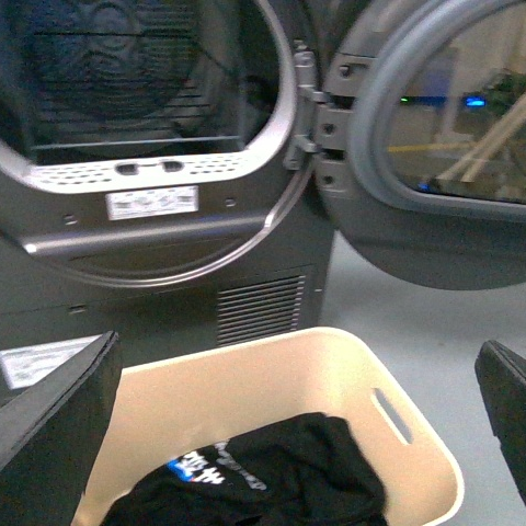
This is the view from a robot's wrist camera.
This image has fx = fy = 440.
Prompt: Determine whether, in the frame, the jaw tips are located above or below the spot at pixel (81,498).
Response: above

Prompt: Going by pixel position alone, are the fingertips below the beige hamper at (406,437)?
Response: no

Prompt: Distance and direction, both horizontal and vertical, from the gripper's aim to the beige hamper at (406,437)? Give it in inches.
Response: 6.0 in to the right, then 12.9 in down

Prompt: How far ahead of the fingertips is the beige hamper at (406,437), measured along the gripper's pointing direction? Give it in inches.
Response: 9.4 in

